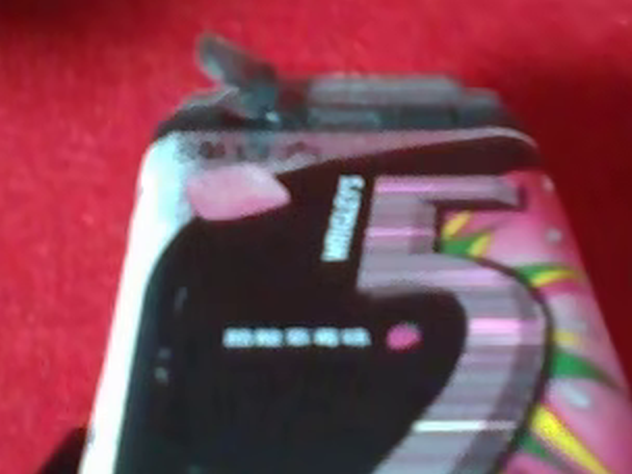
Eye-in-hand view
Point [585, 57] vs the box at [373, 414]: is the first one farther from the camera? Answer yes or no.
Yes
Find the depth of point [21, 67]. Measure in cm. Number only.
19.1
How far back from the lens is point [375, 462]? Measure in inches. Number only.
3.3
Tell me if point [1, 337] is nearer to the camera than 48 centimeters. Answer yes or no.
Yes
